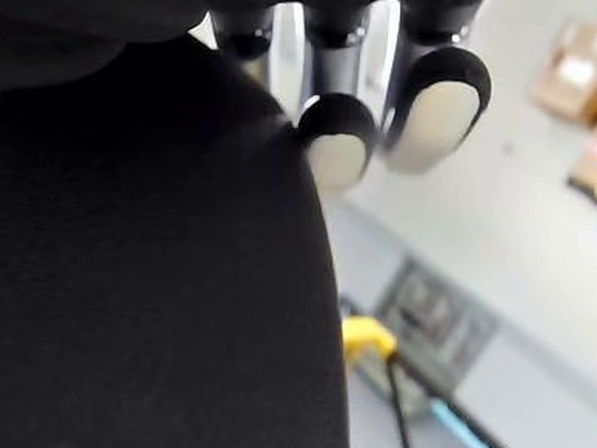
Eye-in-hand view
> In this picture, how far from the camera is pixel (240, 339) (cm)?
Approximately 6.5 centimetres.
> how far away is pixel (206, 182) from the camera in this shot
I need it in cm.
Approximately 7.5 centimetres.
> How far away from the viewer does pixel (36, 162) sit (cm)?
Approximately 6.4 centimetres.
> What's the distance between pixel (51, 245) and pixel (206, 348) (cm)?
Approximately 2.4 centimetres.
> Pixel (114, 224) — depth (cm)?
Approximately 6.4 centimetres.
